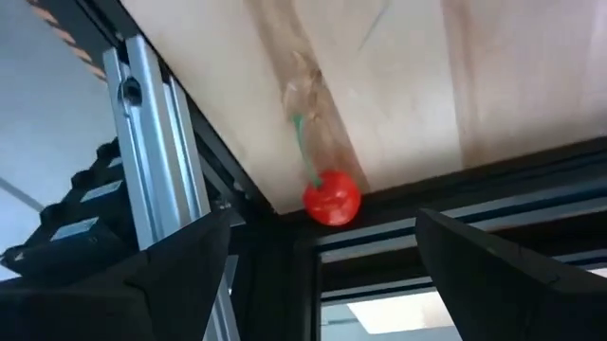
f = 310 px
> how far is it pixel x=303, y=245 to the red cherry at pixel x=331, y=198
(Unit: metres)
About 0.034 metres, straight-line.
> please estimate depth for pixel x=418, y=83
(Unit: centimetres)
It's about 11.6 centimetres away.
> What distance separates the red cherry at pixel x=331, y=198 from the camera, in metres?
0.146 metres from the camera.
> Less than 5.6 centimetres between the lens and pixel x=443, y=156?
No.
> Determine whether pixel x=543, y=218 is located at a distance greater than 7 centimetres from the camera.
Yes.
